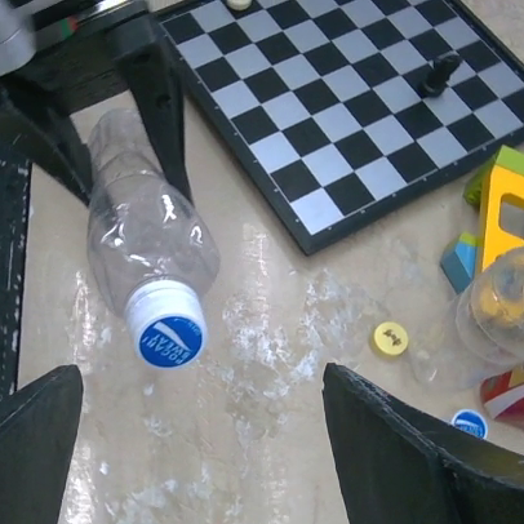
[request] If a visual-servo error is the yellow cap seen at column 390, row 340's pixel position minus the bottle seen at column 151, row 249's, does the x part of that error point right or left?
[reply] Right
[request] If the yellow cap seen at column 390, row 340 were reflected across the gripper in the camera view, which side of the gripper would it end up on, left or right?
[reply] Left
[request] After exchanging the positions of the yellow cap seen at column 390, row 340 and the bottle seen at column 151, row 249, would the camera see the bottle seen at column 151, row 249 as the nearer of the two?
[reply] No
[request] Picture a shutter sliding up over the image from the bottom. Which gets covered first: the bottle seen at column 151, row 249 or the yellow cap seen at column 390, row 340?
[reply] The yellow cap
